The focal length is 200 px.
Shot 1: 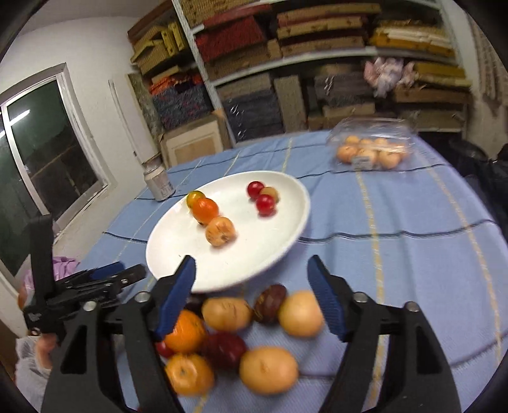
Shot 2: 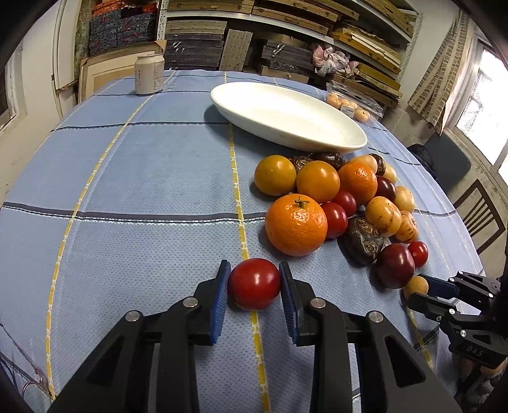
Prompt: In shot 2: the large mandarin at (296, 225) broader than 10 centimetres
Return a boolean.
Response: false

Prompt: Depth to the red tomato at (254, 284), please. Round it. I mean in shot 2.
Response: Roughly 10 centimetres.

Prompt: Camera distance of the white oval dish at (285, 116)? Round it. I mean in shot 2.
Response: The white oval dish at (285, 116) sits about 31 centimetres away.

